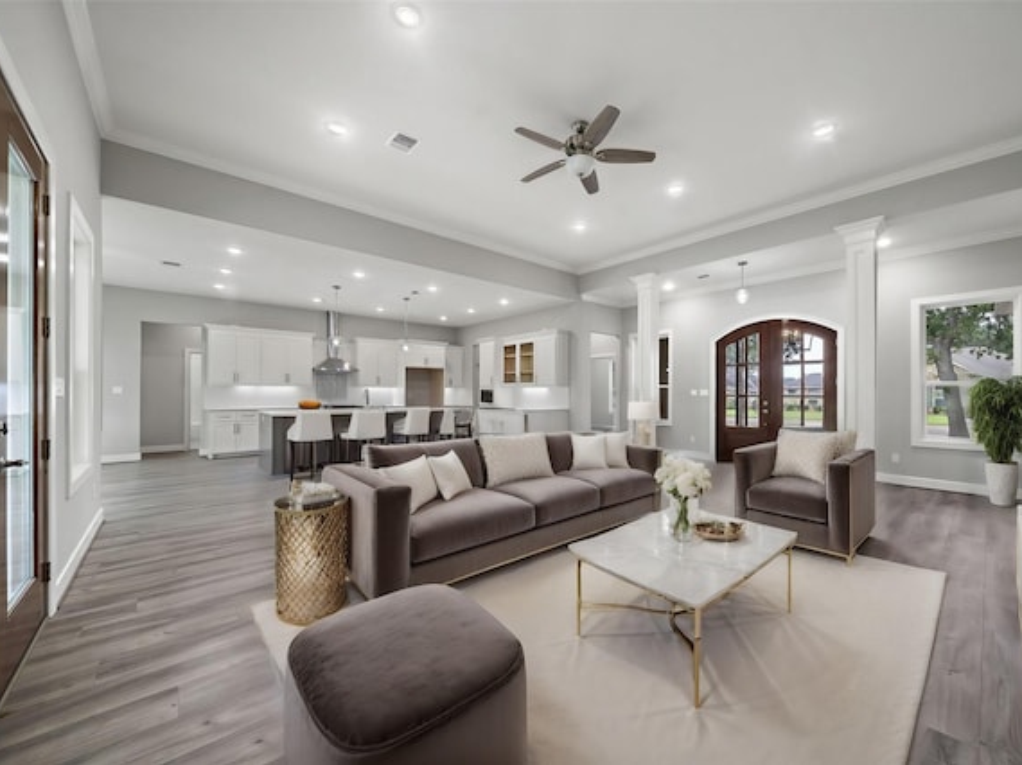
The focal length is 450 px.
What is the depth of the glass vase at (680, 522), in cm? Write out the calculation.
Opposite edges: (680, 497), (681, 541)
Real span ~ 24.3 cm
Span in the image = sqrt((681 - 680)**2 + (541 - 497)**2) = 44 px
Distance = focal length * real span / span in the image = 450 * 24.3 / 44 = 248.5 cm
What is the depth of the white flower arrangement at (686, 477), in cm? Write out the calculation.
Opposite edges: (654, 477), (711, 477)
Real span ~ 31.3 cm
Span in the image = 711 - 654 = 57 px
Distance = focal length * real span / span in the image = 450 * 31.3 / 57 = 247.1 cm
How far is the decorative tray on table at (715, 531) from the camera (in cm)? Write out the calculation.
Opposite edges: (695, 531), (743, 531)
Real span ~ 27.2 cm
Span in the image = 743 - 695 = 48 px
Distance = focal length * real span / span in the image = 450 * 27.2 / 48 = 255.0 cm
